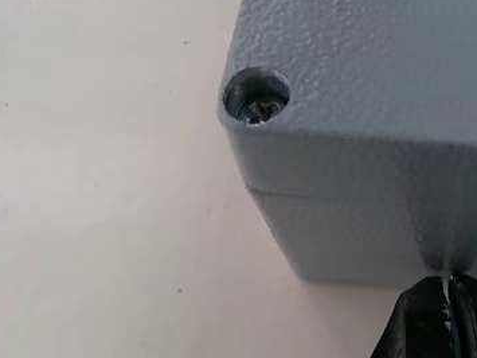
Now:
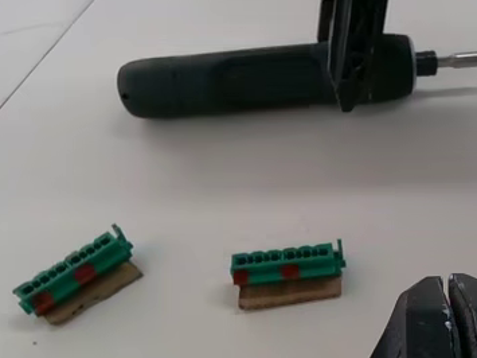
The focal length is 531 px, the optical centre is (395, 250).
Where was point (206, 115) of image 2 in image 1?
out of view
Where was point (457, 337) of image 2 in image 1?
on the gripper
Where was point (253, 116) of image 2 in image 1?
out of view
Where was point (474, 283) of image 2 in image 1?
on the gripper
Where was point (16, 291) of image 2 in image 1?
out of view
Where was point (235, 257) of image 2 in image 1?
out of view
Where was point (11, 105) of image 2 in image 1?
out of view
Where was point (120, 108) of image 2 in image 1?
out of view
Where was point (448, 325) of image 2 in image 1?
on the gripper
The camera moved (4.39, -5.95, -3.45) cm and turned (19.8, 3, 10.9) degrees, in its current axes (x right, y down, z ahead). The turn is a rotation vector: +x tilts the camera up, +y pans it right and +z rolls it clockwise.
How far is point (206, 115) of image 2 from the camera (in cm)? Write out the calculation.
In image 1: out of view, so can't triangulate
Depth ≈ 30.4 cm
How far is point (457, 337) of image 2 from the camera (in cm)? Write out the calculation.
In image 1: it moves with the camera, so can't triangulate
Depth ≈ 7.3 cm
